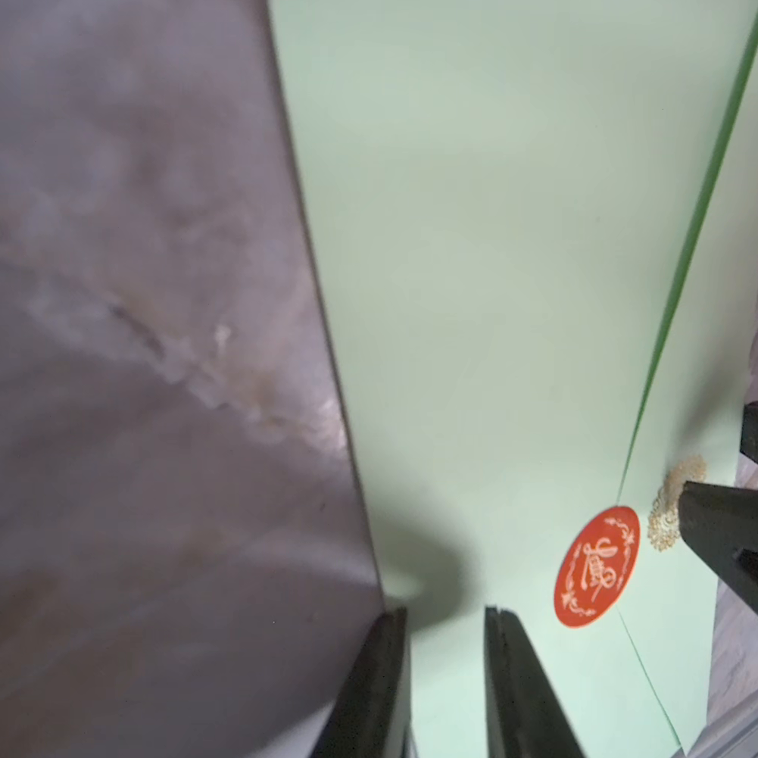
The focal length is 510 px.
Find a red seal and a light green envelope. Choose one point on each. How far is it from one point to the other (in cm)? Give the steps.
Red seal: at (596, 572), depth ~ 12.4 cm
Light green envelope: at (520, 130), depth ~ 7.9 cm
Offset in the image plane ~ 8.7 cm
Depth offset = 12.4 - 7.9 = 4.5 cm
Total distance = sqrt(offset in the image plane**2 + depth offset**2) = sqrt(8.7**2 + 4.5**2) = 9.8 cm
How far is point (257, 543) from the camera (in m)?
0.075
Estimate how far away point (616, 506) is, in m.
0.122
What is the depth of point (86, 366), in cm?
5.8
